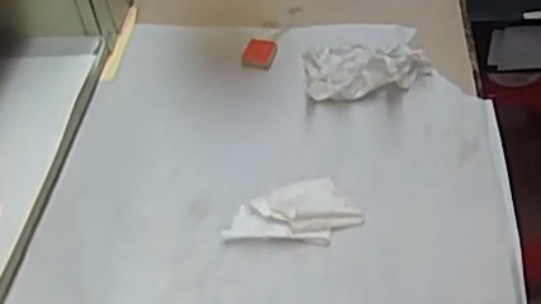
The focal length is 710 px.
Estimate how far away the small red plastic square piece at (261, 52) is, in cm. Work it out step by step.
Edges: (244, 51), (275, 56)
Real size ~ 2.0 cm
Size in pixels = sqrt((275 - 244)**2 + (56 - 51)**2) = 31 px
Distance from the camera = focal length * real size / size in pixels = 710 * 2.0 / 31 = 45.8 cm
